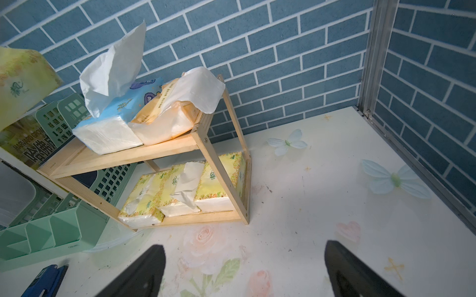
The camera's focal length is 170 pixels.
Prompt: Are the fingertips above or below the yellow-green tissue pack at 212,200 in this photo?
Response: below

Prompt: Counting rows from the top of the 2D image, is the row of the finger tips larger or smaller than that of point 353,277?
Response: smaller

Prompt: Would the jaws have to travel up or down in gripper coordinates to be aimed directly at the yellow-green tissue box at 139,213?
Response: down

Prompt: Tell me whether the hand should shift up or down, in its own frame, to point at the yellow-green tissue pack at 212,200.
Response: down

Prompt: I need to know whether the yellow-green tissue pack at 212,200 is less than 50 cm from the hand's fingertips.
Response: yes

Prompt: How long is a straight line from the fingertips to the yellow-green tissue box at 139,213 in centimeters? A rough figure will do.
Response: ~37 cm

